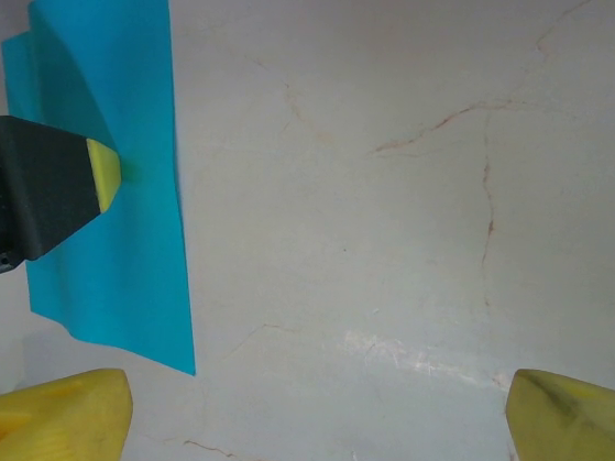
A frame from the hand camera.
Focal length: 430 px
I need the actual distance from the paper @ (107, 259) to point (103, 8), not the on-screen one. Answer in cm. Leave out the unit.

13.7

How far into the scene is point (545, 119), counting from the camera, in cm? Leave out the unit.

11.4

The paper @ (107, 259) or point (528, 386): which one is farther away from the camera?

paper @ (107, 259)

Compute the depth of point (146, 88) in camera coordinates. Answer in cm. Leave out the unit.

21.3

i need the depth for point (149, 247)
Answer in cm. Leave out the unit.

23.0

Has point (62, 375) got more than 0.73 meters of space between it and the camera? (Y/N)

N

